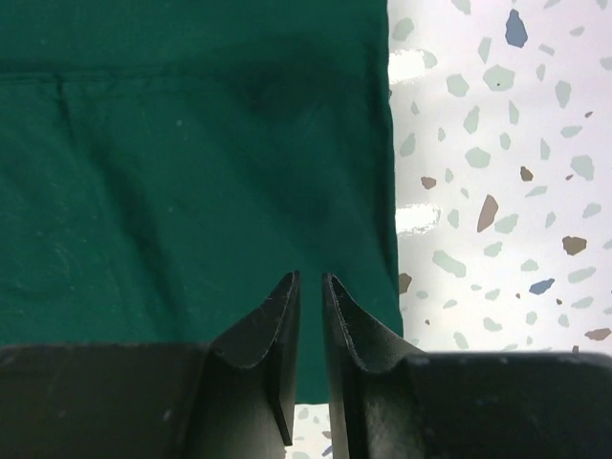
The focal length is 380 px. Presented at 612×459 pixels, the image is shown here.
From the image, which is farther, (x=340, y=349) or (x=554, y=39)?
(x=554, y=39)

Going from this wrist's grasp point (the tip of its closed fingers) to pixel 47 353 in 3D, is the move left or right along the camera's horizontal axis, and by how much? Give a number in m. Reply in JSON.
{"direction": "left", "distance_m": 0.023}

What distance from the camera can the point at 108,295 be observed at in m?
0.274

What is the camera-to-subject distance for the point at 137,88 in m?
0.231

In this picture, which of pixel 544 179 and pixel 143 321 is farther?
pixel 143 321

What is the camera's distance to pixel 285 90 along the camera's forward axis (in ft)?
0.766

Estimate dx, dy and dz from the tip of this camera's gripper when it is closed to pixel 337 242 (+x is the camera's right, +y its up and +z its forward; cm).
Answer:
(1.8, 1.3, 12.0)

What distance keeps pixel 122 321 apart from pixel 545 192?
0.323 metres

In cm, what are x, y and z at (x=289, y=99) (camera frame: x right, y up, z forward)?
(-1.5, 8.5, 23.6)

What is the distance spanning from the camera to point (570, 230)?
0.273 metres

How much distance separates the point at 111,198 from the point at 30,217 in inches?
2.25

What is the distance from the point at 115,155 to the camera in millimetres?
243

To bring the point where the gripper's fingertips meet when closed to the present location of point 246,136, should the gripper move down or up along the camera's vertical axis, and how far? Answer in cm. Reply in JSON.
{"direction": "up", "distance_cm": 8.2}

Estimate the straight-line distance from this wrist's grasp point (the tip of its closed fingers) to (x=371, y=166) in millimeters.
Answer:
127

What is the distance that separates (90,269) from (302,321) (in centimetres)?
15.9

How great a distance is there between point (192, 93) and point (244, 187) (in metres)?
0.067

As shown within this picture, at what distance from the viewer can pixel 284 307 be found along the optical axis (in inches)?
4.07

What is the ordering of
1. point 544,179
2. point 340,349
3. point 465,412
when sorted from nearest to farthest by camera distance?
point 465,412, point 340,349, point 544,179

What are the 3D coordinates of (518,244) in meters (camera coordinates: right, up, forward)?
(0.152, -0.007, 0.276)

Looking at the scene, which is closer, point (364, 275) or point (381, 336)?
point (381, 336)

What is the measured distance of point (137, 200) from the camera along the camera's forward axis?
0.254 meters

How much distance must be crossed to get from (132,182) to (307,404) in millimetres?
224

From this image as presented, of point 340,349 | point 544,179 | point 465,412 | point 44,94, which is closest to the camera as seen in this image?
point 465,412

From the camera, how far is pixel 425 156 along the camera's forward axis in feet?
0.829

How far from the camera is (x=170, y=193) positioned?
25.4 cm

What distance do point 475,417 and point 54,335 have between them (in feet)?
1.112

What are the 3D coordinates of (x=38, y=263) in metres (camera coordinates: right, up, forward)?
(-0.195, -0.020, 0.264)
